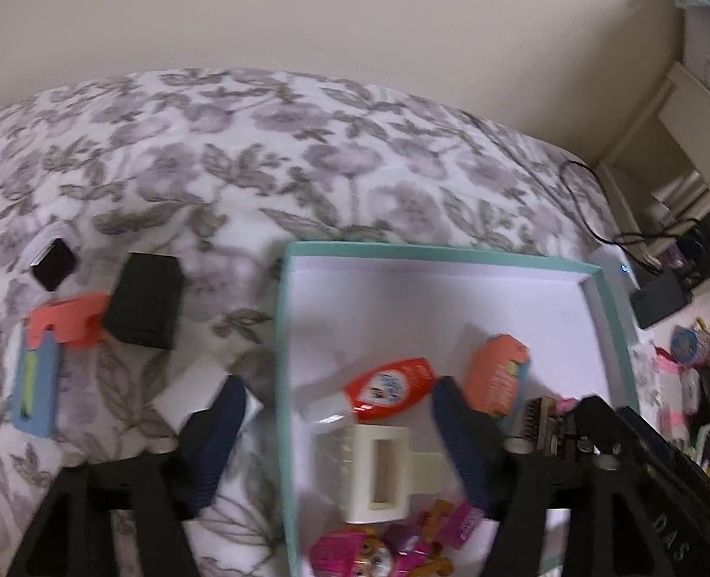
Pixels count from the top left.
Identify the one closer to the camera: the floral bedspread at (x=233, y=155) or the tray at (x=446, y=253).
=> The tray
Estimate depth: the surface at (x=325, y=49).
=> 12.7 inches
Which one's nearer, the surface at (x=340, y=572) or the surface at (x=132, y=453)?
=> The surface at (x=340, y=572)
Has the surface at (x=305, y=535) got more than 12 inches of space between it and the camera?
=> No
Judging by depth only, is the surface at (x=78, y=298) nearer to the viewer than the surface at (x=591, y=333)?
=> Yes
